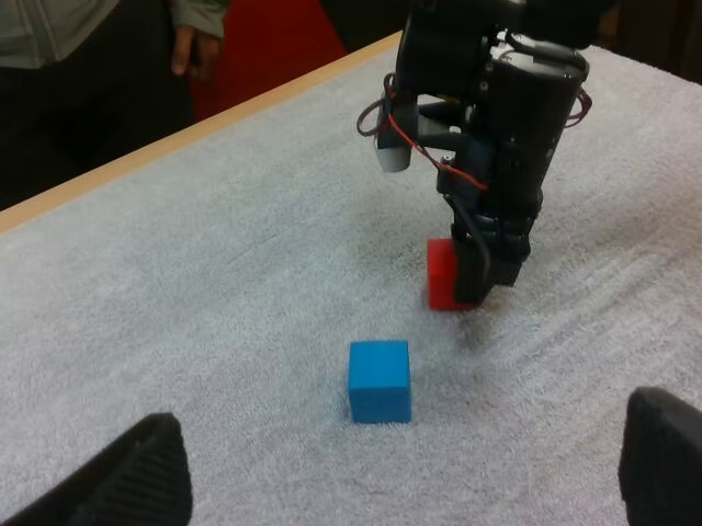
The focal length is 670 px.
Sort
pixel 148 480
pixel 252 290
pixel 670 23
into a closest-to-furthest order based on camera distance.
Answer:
pixel 148 480
pixel 252 290
pixel 670 23

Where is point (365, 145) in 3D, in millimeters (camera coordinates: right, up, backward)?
(1, 135, -694)

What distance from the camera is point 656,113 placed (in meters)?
0.69

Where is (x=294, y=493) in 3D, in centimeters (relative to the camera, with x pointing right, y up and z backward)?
(-4.4, -13.6, -41.5)

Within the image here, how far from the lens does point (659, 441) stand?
0.274 ft

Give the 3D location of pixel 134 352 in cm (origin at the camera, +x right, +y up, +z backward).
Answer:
(-17.6, -5.9, -51.3)

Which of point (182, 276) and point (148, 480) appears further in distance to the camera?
point (182, 276)

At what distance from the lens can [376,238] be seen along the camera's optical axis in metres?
0.58

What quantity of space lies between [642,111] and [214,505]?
22.20 inches

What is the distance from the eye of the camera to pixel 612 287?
515 mm

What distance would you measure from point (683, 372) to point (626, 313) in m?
0.06

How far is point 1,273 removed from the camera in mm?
604

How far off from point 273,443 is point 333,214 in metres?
0.24

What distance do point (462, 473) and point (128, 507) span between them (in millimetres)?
360

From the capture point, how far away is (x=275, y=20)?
1.09 m

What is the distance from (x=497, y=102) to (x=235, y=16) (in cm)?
79.2

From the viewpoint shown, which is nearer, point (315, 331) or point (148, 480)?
point (148, 480)

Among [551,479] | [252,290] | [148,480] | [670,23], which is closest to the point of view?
[148,480]

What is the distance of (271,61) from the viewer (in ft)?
3.65

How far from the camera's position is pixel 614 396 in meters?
0.44

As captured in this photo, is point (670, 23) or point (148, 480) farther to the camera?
point (670, 23)

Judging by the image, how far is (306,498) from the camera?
1.352 feet

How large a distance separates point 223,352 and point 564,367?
0.813 ft
